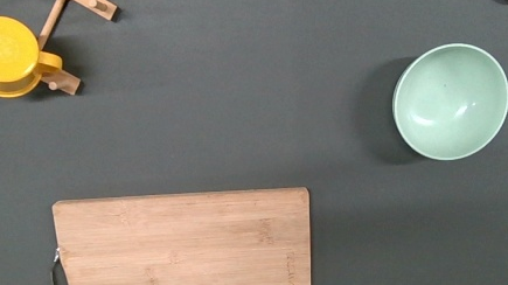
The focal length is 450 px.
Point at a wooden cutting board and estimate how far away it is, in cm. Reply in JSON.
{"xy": [185, 276], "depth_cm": 60.4}
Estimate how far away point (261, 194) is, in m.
0.583
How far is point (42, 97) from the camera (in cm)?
56.2
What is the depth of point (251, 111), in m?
0.571
